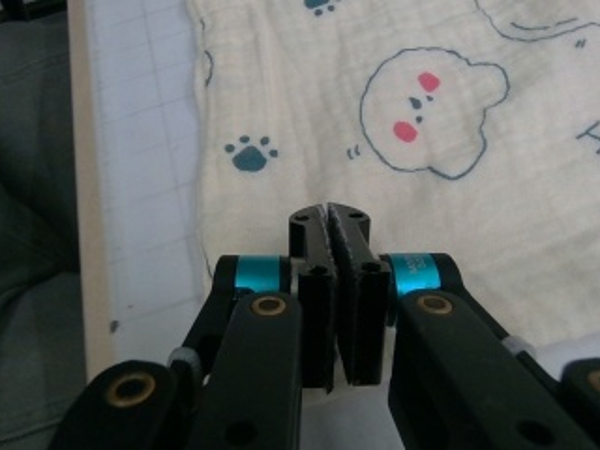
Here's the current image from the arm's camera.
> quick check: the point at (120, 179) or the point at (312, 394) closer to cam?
point at (312, 394)
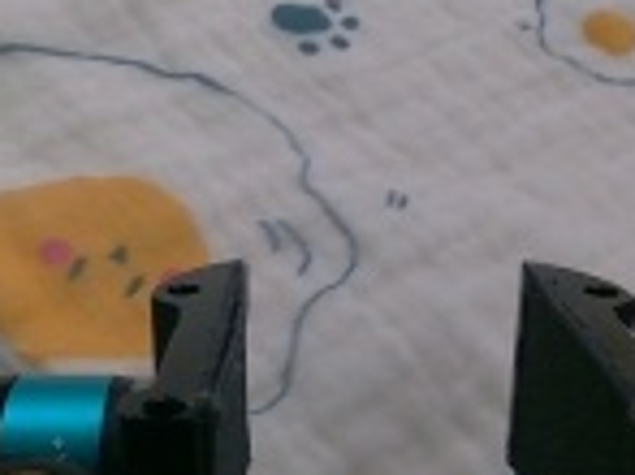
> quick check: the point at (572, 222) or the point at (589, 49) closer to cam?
point at (572, 222)
